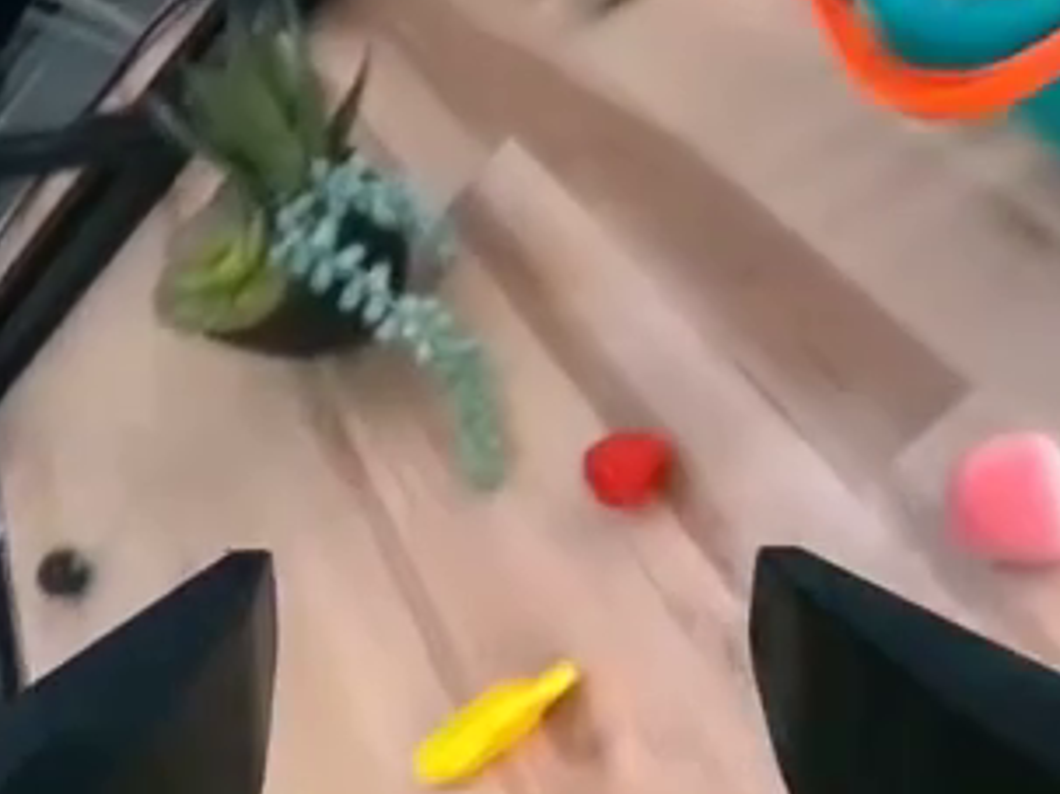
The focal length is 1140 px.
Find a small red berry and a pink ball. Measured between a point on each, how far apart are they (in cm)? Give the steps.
Small red berry: pixel (627, 463), depth ≈ 34.9 cm
Pink ball: pixel (1023, 515), depth ≈ 25.8 cm
Offset in the image plane ≈ 7.5 cm
Depth offset = 34.9 - 25.8 = 9.1 cm
Distance = √(offset in the image plane² + depth offset²) = √(7.5² + 9.1²) = 11.8 cm
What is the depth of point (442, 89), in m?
0.52
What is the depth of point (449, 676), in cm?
38.5
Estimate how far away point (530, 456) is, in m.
0.40
